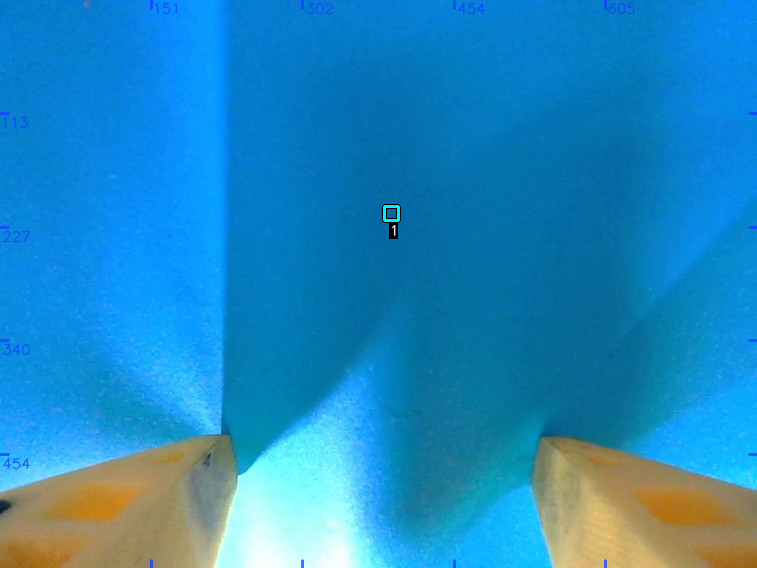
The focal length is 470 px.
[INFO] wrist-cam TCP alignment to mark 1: right: 1 millimeter, up: 47 millimeters
